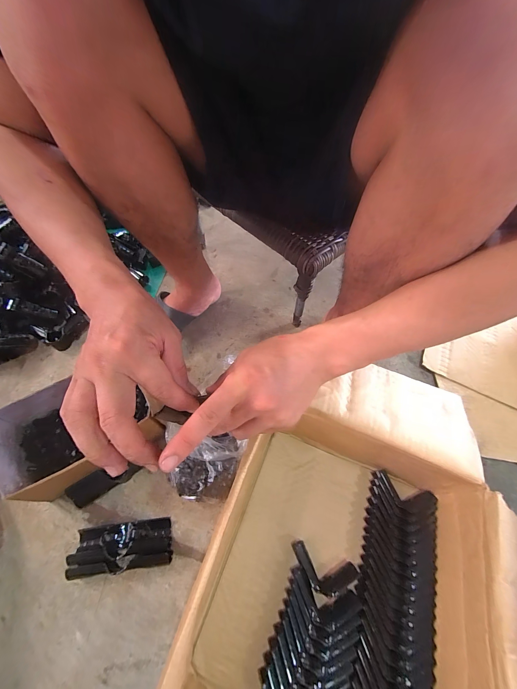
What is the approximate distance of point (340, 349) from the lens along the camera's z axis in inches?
9.69

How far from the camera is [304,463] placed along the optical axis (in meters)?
0.428

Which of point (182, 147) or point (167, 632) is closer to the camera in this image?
point (182, 147)

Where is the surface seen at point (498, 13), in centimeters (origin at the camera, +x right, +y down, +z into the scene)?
(11.3, -15.6, 11.9)

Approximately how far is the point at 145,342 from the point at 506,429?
0.636 meters

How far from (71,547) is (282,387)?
1.384ft

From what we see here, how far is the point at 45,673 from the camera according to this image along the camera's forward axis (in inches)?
12.26

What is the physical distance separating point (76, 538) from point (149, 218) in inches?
18.68

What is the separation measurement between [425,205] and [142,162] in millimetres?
266

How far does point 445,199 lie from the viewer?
175mm

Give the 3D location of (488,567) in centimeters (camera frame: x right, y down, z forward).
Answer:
(25.0, 24.3, 27.3)

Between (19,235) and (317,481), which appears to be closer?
(317,481)

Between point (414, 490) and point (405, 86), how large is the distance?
51.3 centimetres

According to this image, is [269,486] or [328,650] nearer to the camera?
[328,650]

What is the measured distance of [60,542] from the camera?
376mm

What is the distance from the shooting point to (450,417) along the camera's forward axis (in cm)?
36.2

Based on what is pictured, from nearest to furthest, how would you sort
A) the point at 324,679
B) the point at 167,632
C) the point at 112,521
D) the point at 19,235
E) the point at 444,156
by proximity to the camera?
the point at 444,156 → the point at 324,679 → the point at 167,632 → the point at 112,521 → the point at 19,235

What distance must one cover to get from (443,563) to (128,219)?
0.619 m

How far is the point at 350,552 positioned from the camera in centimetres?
36.9

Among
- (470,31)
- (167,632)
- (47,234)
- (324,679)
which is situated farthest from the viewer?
(167,632)

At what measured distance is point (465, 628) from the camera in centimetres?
28.1

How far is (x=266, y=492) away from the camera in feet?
1.372

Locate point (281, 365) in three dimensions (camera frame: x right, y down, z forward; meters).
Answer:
(0.022, 0.020, 0.236)
